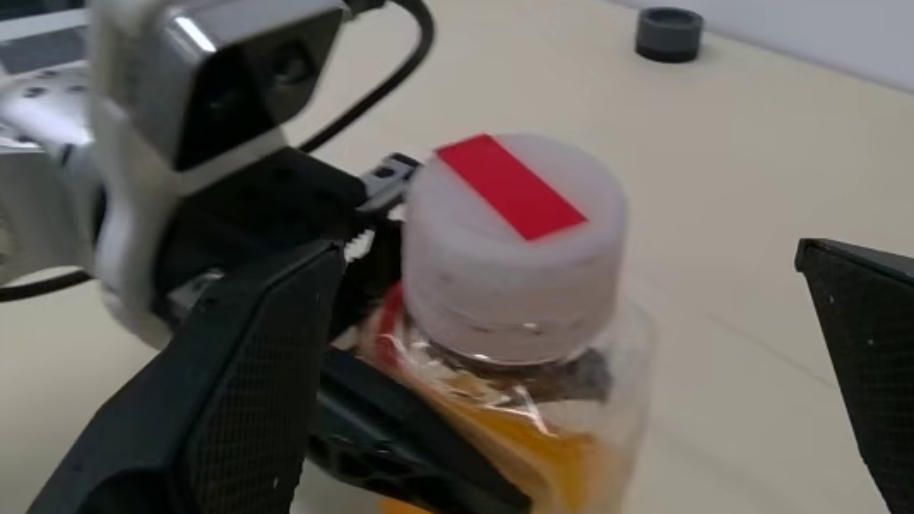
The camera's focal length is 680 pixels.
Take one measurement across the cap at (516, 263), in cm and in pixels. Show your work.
Real size ≈ 4.6 cm
Opposite edges: (516, 134), (516, 367)
Size in pixels = 367 − 134 = 233 px
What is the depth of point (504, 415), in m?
0.12
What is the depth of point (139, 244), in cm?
15.9
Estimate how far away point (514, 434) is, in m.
0.12
